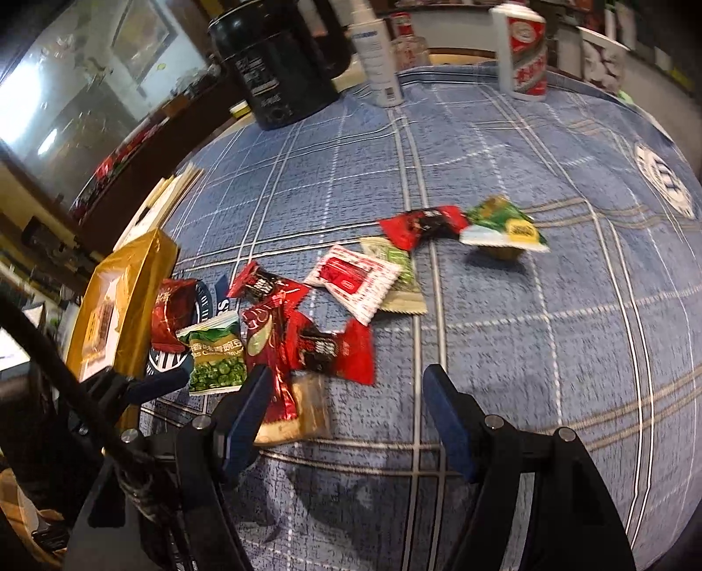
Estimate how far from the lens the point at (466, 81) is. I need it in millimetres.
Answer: Depth: 287 mm.
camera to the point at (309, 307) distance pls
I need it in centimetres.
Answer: 18.9 cm.
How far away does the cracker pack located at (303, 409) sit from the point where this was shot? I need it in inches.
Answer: I'd say 5.8 in.
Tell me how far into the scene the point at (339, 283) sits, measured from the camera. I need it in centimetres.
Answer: It's about 16.6 cm away.
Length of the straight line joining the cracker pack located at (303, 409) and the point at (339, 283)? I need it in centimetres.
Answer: Roughly 7.9 cm in a straight line.
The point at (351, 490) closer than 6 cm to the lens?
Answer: no
